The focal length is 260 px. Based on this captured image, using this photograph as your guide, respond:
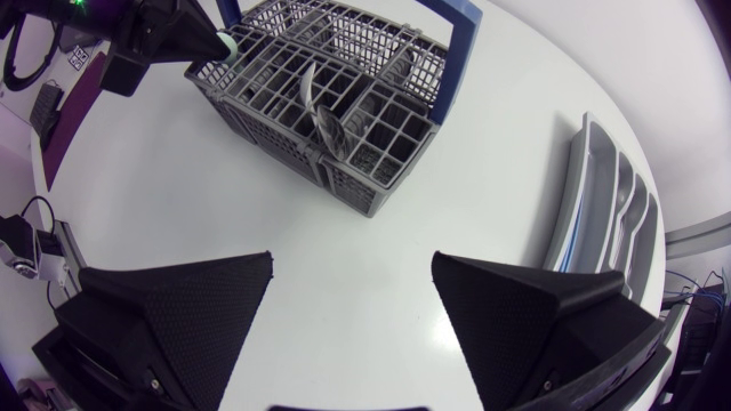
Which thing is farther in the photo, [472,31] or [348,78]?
[348,78]

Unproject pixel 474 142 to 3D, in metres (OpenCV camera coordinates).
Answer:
(0.152, -0.064, 0.303)

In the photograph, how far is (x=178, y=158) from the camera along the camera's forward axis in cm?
29.1

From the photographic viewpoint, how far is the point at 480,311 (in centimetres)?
6.6

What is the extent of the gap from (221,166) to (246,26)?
168mm

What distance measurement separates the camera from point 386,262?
0.26m

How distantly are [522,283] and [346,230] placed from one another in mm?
228

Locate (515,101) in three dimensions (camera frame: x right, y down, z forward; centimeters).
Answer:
(24.5, -14.0, 32.5)

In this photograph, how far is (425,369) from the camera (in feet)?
0.76

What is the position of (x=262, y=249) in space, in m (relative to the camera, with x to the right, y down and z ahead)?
(-0.101, 0.062, 0.264)

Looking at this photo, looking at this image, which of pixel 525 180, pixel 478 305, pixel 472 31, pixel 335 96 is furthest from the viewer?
pixel 525 180

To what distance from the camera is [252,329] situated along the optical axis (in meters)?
0.24

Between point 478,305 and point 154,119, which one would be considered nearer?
point 478,305

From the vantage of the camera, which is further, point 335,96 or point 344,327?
point 344,327

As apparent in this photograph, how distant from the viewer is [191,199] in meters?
0.28

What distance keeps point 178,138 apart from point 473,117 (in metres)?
0.41

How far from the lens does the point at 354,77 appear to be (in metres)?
0.19

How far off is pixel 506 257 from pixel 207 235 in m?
0.35

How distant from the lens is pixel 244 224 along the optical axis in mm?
271

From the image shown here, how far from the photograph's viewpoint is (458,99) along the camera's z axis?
319mm

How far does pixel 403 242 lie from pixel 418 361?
5.39 inches

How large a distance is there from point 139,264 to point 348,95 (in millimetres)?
339

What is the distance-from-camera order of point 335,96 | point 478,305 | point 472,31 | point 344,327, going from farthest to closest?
point 344,327 → point 335,96 → point 472,31 → point 478,305
